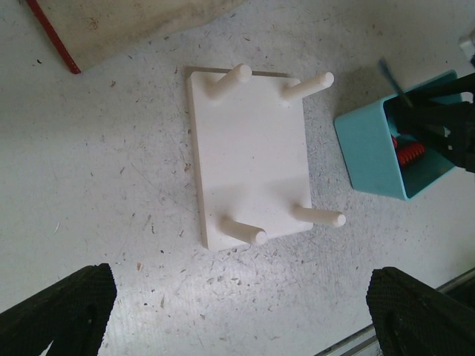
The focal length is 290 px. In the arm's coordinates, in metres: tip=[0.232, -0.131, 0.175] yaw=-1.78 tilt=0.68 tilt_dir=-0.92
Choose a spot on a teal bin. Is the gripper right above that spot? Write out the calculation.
Teal bin: pixel (365, 129)
Spot straight below the gripper: (152, 231)
Error right in the picture: about 0.206 m
Error up in the picture: about 0.098 m
Picture right, in the arm's axes = (cos(yaw), sin(yaw)) = (cos(-1.78), sin(-1.78)) = (-0.208, -0.978)
Picture up, in the arm's axes = (-sin(yaw), cos(yaw)) = (0.978, -0.208)
Move = error right * picture right + error up * picture up = 0.206 * (-0.208, -0.978) + 0.098 * (0.978, -0.208) = (0.053, -0.222) m
New position = tip + move = (0.232, -0.131) + (0.053, -0.222) = (0.285, -0.353) m
Length of the move = sqrt(0.053^2 + (-0.222)^2) = 0.228 m
Lined up (within 0.02 m)? 0.228 >= 0.02, so no
